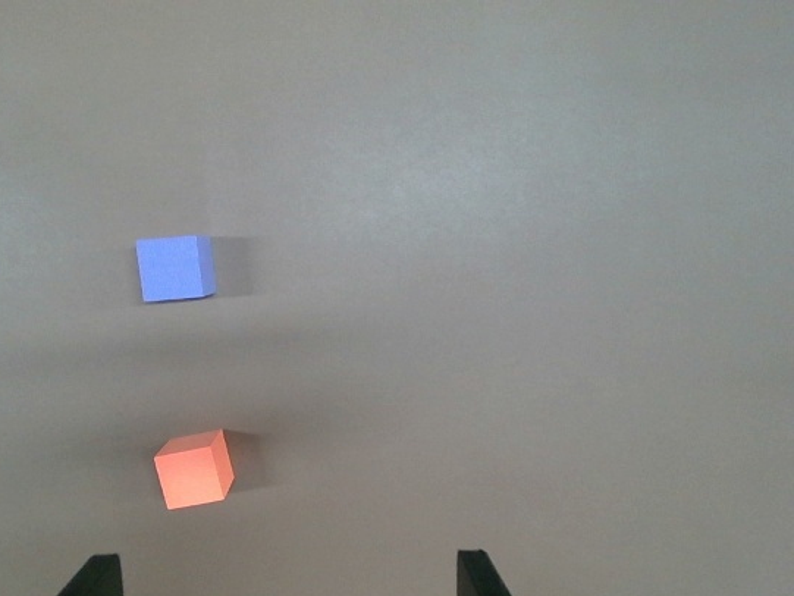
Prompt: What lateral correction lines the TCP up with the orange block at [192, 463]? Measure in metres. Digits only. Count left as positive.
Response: +0.124

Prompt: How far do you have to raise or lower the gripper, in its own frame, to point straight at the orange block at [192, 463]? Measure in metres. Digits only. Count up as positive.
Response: -0.100

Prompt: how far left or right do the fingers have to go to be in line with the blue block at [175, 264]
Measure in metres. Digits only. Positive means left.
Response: +0.131

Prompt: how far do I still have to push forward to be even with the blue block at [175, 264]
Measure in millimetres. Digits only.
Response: 393

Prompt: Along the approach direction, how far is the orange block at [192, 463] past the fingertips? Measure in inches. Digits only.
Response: 16.3

